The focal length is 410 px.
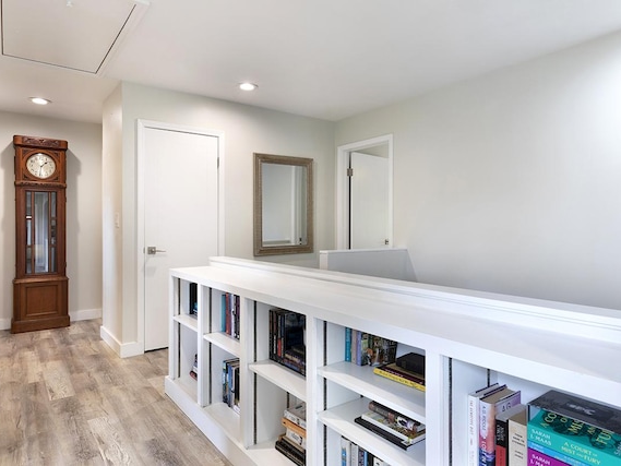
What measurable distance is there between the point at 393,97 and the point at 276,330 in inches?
114

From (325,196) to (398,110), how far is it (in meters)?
1.29

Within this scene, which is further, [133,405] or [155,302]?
[155,302]

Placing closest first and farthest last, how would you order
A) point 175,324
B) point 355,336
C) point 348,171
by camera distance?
point 355,336 < point 175,324 < point 348,171

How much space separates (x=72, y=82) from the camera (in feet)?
11.5

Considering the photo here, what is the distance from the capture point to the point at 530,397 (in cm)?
110

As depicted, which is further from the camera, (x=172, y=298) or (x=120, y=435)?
(x=172, y=298)

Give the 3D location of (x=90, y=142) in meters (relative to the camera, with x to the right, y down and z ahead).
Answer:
(-2.57, -1.06, 4.84)

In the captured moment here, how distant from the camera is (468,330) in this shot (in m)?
1.11

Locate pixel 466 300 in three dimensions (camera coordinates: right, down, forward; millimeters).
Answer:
(480, 208, 1275)

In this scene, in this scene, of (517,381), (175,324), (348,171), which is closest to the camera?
(517,381)

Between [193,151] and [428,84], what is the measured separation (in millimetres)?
2169

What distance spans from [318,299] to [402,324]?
0.46m

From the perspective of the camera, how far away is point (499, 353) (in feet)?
3.03

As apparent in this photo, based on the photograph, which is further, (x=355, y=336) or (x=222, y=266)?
(x=222, y=266)

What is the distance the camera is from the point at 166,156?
365cm

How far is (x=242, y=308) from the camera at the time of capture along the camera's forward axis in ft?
6.04

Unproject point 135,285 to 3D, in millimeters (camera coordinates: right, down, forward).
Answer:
(-1476, 442, 3508)

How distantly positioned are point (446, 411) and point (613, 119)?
2.53 metres

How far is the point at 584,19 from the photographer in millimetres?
2437

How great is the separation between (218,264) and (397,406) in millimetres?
1822

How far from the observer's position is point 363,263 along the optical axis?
11.7 ft

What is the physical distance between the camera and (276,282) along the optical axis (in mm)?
2018
